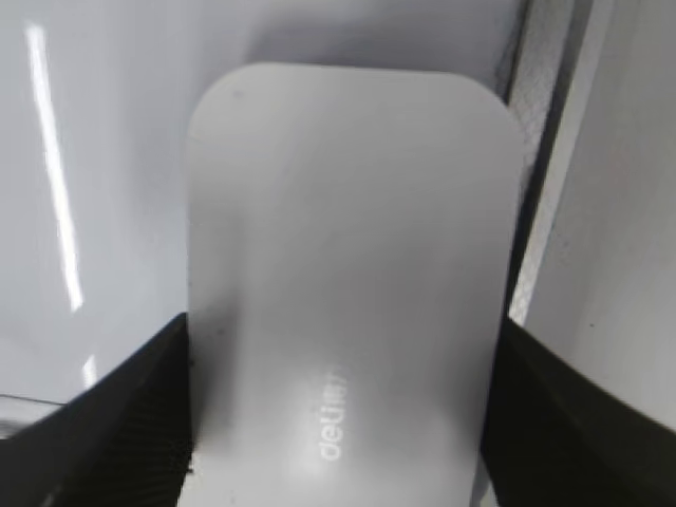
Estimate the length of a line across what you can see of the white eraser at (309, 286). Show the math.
Real size ≈ 5.9 cm
Opposite edges: (189, 284), (504, 291)
Size in pixels = √((504 - 189)² + (291 - 284)²) = 315 px
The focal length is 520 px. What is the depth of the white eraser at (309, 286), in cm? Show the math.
Depth = focal length · real size / size in pixels = 520 · 5.9 / 315 = 9.7 cm
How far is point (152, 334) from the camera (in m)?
0.165
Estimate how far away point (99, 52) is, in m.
0.132
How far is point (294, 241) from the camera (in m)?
0.096
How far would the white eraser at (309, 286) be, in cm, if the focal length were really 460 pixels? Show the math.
Depth = focal length · real size / size in pixels = 460 · 5.9 / 315 = 8.6 cm
